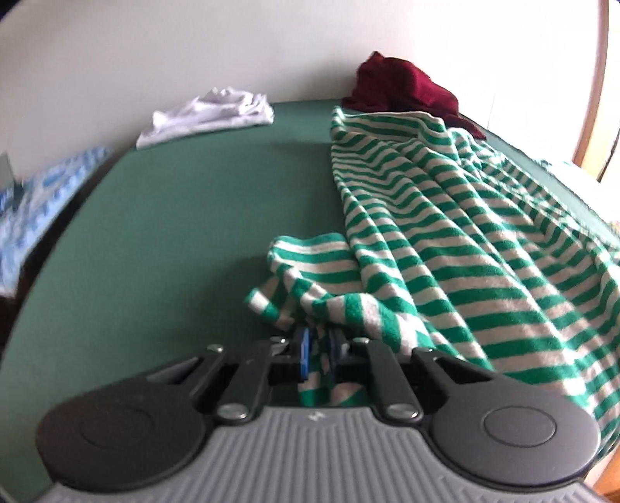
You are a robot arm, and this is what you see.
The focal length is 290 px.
Input: Depth check: is the spot at pixel (291, 108) in front of the spot at pixel (353, 216) from the camera's point of view?
Output: nope
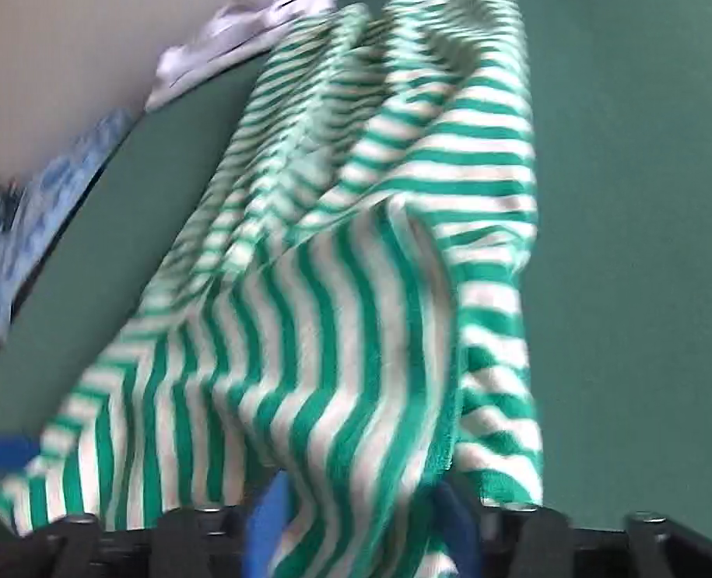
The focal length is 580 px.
Input: Depth check: is the spot at pixel (234, 82) in front of the spot at pixel (71, 294) from the camera's point of view?
Output: nope
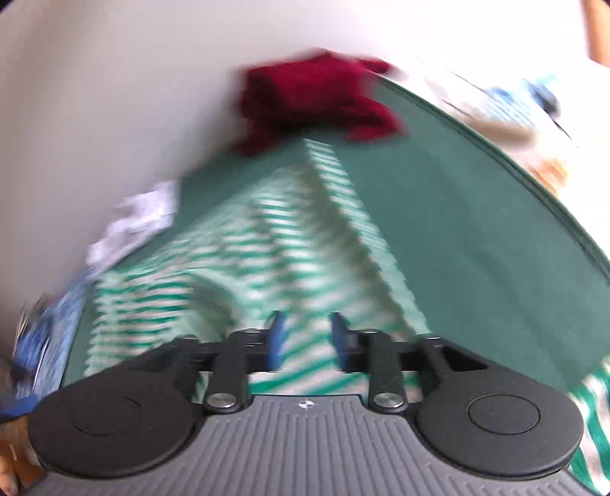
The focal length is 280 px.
Input: Depth check: is the spot at pixel (300, 171) in front of the spot at pixel (253, 352) from the camera's point of view?
Output: nope
